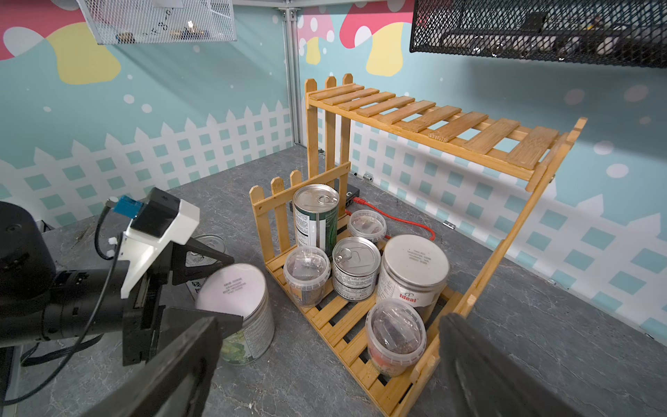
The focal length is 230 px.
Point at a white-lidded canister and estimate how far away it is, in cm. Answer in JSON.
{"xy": [235, 291], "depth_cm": 29.7}
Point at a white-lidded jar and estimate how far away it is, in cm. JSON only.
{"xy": [415, 262], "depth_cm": 31.0}
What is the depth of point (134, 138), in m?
0.604
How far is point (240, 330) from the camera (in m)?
0.276
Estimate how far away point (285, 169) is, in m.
0.756
